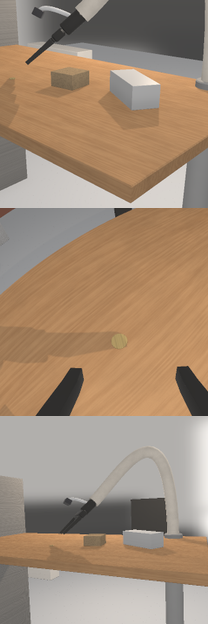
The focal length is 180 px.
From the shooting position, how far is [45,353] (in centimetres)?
21.4

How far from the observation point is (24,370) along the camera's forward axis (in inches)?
8.14

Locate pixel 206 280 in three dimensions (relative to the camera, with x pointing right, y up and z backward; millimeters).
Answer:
(149, 50, -227)

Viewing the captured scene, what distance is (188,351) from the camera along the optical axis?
0.177 m

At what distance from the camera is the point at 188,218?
1.081ft

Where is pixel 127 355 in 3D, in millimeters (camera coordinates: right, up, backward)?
(26, -48, -191)

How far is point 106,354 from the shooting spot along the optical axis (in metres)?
0.197

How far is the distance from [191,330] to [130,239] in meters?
0.206

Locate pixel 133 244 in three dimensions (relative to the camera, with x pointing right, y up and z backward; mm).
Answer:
(50, 123, -299)

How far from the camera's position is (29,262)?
1.747 meters

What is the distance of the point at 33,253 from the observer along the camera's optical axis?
6.017 feet

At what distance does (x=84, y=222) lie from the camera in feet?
6.516

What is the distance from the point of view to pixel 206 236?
0.286 metres
